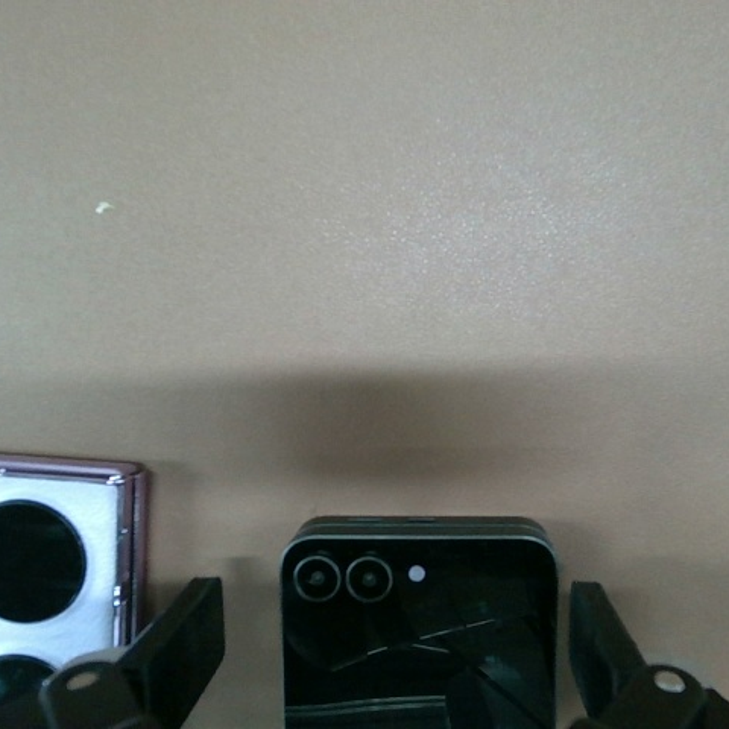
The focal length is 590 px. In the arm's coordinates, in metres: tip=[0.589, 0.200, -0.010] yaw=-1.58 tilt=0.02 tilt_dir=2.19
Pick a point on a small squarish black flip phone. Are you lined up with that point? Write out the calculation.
Small squarish black flip phone: pixel (419, 608)
Where the gripper would land: (397, 593)
Error right in the image ≈ 0.007 m
Error up in the image ≈ 0.003 m
Image right, in the arm's axes = (cos(yaw), sin(yaw)) = (cos(-1.58), sin(-1.58)) = (-0.009, -1.000)
Image up, in the arm's axes = (-sin(yaw), cos(yaw)) = (1.000, -0.009)
Move = error right × image right + error up × image up = 0.007 × (-0.009, -1.000) + 0.003 × (1.000, -0.009) = (0.003, -0.007) m
New position = tip + move = (0.589, 0.200) + (0.003, -0.007) = (0.592, 0.193) m
Distance to move = √(0.003² + (-0.007)²) = 0.008 m
Lined up (within 0.02 m)? 0.008 < 0.02, so yes
